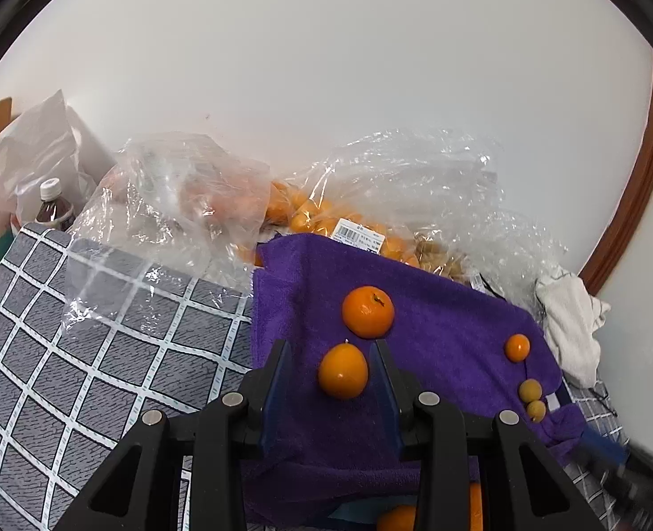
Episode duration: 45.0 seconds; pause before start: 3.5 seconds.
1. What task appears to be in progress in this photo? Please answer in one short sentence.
Robotic grippers appear to be handling or sorting small fruits.
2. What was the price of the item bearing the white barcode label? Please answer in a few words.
Cannot tell from the photo.
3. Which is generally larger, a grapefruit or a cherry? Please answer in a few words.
A grapefruit is larger.
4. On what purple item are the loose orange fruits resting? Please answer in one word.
Towel
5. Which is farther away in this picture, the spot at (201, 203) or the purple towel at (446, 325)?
The purple towel at (446, 325) is the more distant one.
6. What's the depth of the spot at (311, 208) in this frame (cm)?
Roughly 32 cm from the viewpoint.
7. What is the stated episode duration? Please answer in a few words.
45.0 seconds
